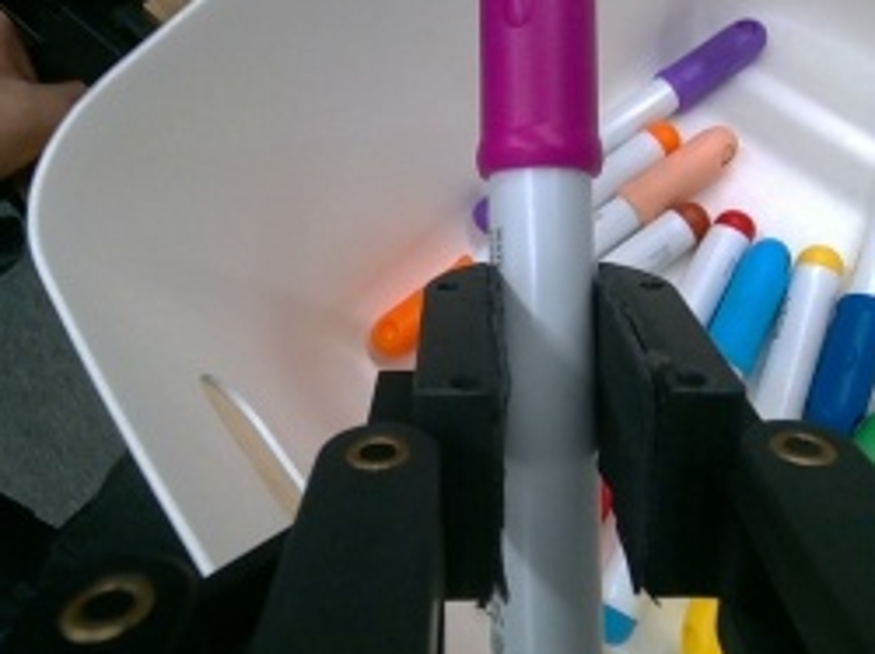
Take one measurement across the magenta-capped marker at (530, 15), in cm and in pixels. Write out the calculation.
Physical size ≈ 1.4 cm
Endpoints: (481, 15), (593, 15)
Size in the image = 593 - 481 = 112 px
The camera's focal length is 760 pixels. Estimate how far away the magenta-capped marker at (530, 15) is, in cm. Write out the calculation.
Distance = focal length · physical size / size in the image = 760 · 1.4 / 112 = 9.5 cm
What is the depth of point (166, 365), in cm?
16.3
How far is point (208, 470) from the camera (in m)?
0.14
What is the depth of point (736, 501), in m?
0.07
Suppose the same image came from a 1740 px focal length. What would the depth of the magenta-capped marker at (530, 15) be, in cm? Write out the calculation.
Distance = focal length · physical size / size in the image = 1740 · 1.4 / 112 = 21.8 cm
